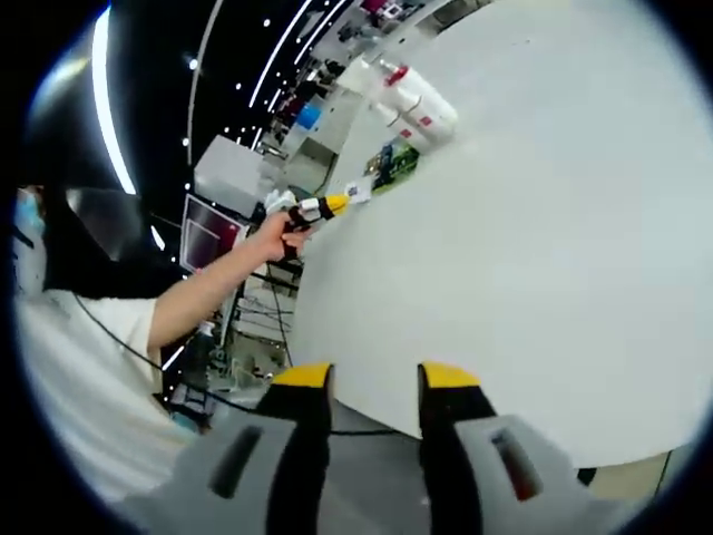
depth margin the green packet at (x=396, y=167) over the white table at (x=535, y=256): 240 mm
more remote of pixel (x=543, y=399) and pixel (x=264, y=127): pixel (x=264, y=127)
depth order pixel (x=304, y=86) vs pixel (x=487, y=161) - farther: pixel (x=304, y=86)
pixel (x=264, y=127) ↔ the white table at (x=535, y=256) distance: 5715 mm
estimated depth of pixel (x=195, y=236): 632 mm
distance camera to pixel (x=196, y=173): 3362 mm
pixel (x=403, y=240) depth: 320 mm
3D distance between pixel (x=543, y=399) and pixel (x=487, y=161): 257 mm
